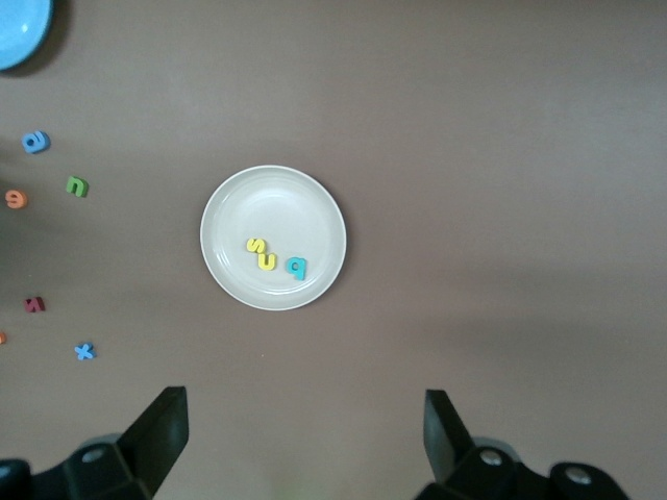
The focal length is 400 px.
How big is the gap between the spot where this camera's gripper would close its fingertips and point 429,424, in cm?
5.0

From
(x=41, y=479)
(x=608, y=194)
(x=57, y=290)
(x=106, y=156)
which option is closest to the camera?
(x=41, y=479)

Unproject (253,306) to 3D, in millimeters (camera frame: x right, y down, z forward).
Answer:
(-116, 78, 567)

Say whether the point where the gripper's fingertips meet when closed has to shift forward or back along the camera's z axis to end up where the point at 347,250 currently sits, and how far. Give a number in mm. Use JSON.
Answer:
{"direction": "forward", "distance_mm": 399}

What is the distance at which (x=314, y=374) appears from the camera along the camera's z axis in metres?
0.60

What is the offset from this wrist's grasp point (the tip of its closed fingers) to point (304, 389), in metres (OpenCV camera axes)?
(-0.037, 0.149, 0.446)

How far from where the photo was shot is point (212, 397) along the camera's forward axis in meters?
0.63

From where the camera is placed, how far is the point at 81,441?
66.1 centimetres

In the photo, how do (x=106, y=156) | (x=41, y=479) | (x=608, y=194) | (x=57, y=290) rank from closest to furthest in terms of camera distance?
(x=41, y=479), (x=608, y=194), (x=106, y=156), (x=57, y=290)

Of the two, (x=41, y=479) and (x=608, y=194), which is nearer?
(x=41, y=479)

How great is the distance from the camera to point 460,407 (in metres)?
0.60

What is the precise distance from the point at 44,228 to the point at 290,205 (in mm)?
371

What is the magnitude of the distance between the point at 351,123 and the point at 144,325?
427 mm

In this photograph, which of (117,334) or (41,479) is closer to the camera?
(41,479)

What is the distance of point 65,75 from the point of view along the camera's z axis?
542 mm

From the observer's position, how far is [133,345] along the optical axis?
61.7 cm

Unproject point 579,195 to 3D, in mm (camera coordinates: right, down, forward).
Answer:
(320, -74, 525)

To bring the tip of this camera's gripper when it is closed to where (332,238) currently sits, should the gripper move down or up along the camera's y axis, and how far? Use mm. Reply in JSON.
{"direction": "up", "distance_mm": 78}

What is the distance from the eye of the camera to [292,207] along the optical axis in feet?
1.80

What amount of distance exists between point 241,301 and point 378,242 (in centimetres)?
21.8

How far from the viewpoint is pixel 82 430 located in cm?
65.6

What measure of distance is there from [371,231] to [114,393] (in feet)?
1.58

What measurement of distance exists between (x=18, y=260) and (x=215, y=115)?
1.243ft

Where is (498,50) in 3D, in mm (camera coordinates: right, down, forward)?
(202, -251, 498)

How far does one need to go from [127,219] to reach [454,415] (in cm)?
57.1

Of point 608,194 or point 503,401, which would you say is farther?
point 503,401

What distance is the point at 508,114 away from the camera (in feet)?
1.68
